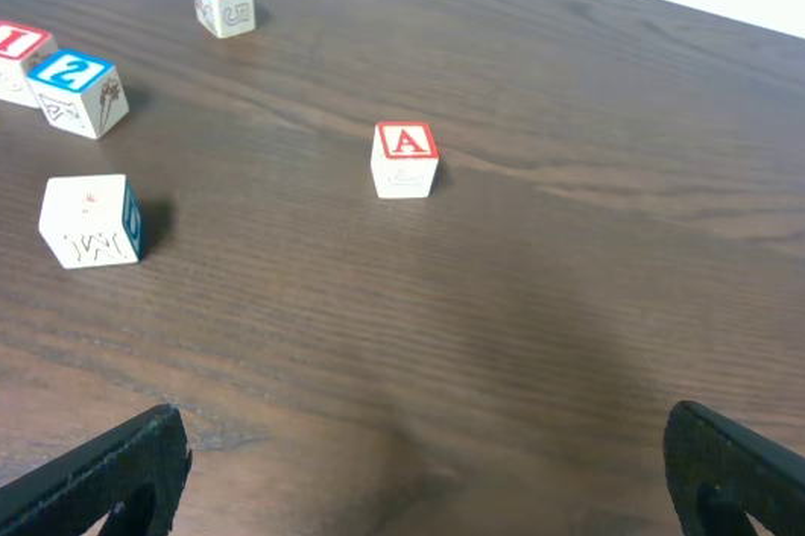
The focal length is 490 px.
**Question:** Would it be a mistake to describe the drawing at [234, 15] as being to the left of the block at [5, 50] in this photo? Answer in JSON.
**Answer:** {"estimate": "yes"}

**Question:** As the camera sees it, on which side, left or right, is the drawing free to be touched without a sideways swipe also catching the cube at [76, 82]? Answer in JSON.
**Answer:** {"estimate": "right"}

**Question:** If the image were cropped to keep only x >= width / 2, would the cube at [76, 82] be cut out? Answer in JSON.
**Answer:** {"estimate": "yes"}

